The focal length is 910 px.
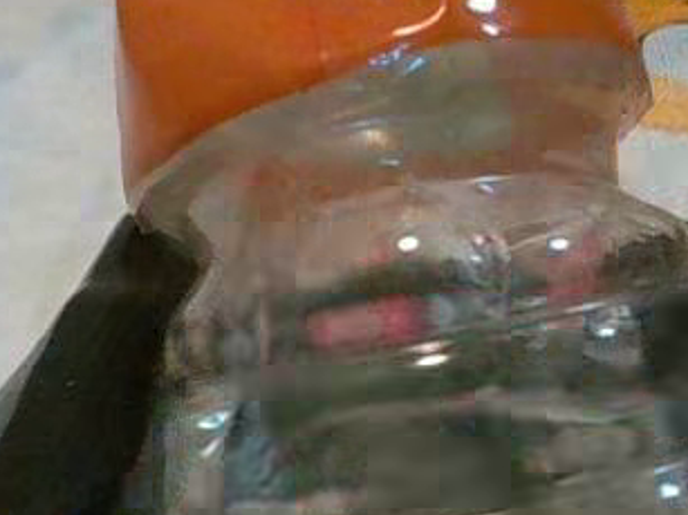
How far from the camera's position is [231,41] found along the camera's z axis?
0.07 m

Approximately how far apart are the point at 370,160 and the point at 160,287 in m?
0.02

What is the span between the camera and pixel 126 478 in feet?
0.23

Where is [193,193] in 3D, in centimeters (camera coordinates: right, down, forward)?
(-1.3, -0.6, 8.1)

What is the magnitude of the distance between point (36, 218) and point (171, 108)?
339mm

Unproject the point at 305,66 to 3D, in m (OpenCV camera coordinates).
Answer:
(-0.003, -0.015, 0.071)

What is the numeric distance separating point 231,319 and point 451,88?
0.090 feet

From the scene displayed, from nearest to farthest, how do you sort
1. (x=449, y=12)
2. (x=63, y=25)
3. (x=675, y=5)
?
(x=449, y=12) < (x=63, y=25) < (x=675, y=5)

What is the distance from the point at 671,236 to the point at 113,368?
0.05 meters

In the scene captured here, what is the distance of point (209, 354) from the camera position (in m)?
0.08

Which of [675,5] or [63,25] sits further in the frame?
[675,5]

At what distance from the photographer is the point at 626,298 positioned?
0.260 feet

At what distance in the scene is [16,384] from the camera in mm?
74

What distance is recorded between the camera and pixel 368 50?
0.07 meters

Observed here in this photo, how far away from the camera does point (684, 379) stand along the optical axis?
79 millimetres

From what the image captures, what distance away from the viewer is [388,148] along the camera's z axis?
7.6cm

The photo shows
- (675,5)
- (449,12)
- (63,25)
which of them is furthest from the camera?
(675,5)

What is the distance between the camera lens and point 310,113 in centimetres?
7.3

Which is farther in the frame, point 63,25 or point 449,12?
point 63,25

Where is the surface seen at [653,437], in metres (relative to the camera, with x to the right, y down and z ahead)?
(0.026, 0.015, 0.078)

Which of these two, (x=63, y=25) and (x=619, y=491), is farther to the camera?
(x=63, y=25)
